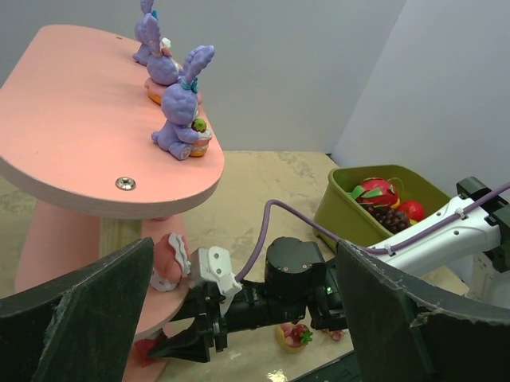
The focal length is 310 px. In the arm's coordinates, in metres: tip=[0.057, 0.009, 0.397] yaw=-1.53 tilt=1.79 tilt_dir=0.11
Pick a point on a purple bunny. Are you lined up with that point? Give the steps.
Purple bunny: pixel (176, 138)
Where the gripper would land if it went straight down: (224, 295)
Offset right in the picture ≈ -0.057 m
Offset up in the picture ≈ 0.128 m
Picture right, in the arm's axes = (cos(yaw), sin(yaw)) = (cos(-1.53), sin(-1.53)) = (0.041, -0.999)
Picture up, in the arm's axes = (-sin(yaw), cos(yaw)) = (0.999, 0.041)
Move = offset right × picture right + offset up × picture up = -0.057 × (0.041, -0.999) + 0.128 × (0.999, 0.041) = (0.126, 0.062) m
Target = tip + move = (0.057, 0.009) + (0.126, 0.062) = (0.183, 0.071) m
Distance to move = √(0.126² + 0.062²) = 0.140 m
Lined up (within 0.02 m)? 0.140 ≥ 0.02, so no
